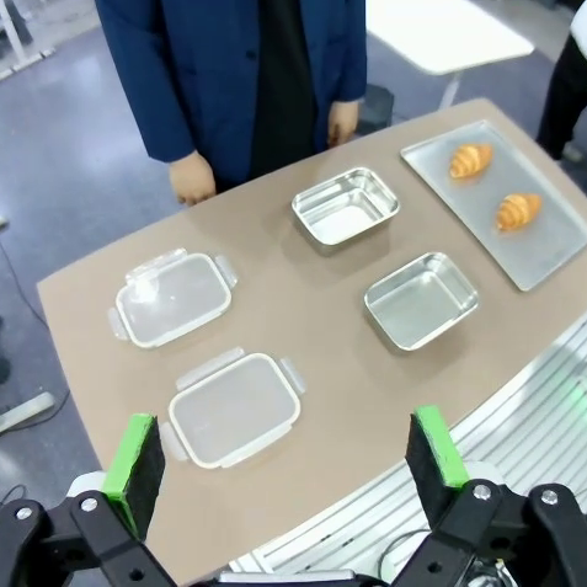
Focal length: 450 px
Query: The croissant @ x=519, y=208 vs the lid @ x=177, y=292: which is smaller in real life?
Result: croissant
Query: Moving the lid @ x=177, y=292 horizontally to reach the croissant @ x=519, y=208: right or left?
Result: right
Query: For the container @ x=423, y=298 to end up at the lid @ x=177, y=292, does it shift right or left?
Result: left
Query: Getting the lid @ x=177, y=292 to the tray @ x=529, y=254 means moving it which way on screen, right or left?
Result: right
